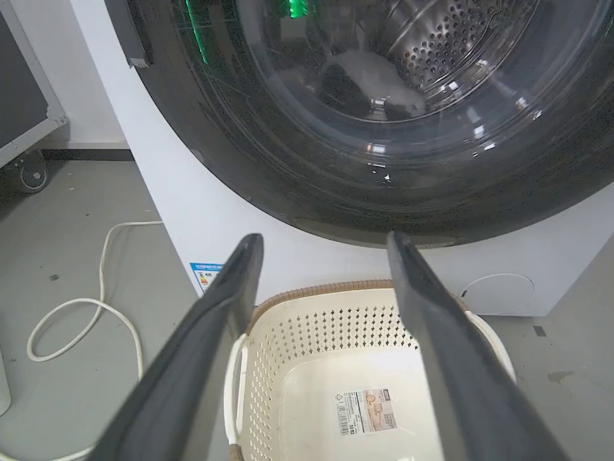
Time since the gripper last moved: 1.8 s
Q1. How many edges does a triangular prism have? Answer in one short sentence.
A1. A triangular prism has nine edges.

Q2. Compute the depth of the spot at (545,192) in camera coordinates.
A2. 0.289 metres.

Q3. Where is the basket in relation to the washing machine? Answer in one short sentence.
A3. The basket is on the floor in front of the washing machine.

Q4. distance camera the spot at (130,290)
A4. 0.655 metres.

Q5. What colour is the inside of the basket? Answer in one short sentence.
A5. The inside of the basket is cream.

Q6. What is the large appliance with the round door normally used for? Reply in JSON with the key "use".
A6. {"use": "washing clothes"}

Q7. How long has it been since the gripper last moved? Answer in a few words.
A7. 1.8 seconds.

